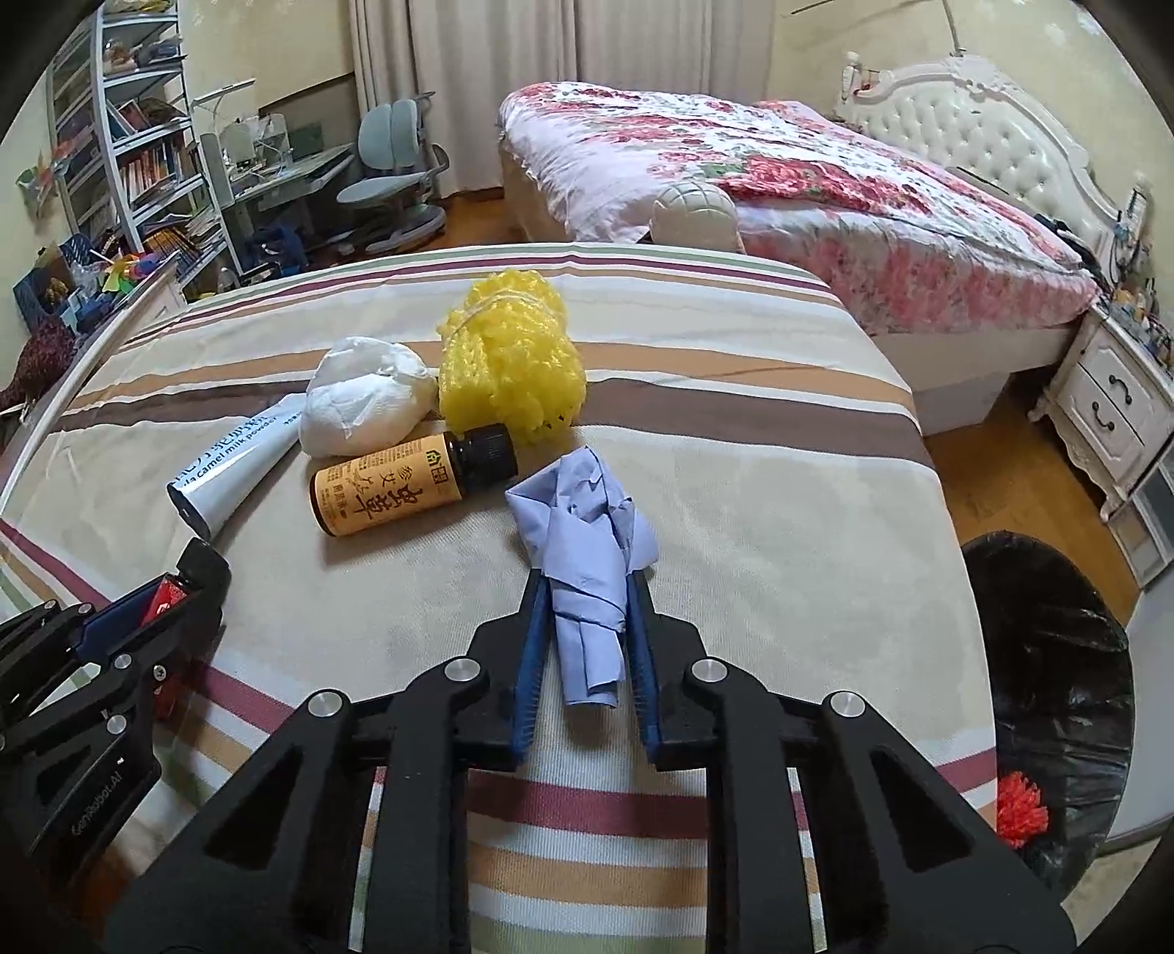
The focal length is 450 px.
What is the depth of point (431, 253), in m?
0.306
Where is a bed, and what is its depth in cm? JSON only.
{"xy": [808, 184], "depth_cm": 45.2}
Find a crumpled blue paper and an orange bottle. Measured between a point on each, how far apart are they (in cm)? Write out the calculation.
Crumpled blue paper: pixel (587, 528), depth ~ 11.8 cm
Orange bottle: pixel (401, 482), depth ~ 13.4 cm
Difference in the image plane ~ 6.0 cm
Depth difference = 13.4 - 11.8 = 1.6 cm
Total distance = sqrt(difference in the image plane**2 + depth difference**2) = sqrt(6.0**2 + 1.6**2) = 6.2 cm
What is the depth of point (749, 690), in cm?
7.0
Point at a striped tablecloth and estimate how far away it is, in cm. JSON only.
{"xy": [772, 515], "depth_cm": 14.5}
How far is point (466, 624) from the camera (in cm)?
12.3
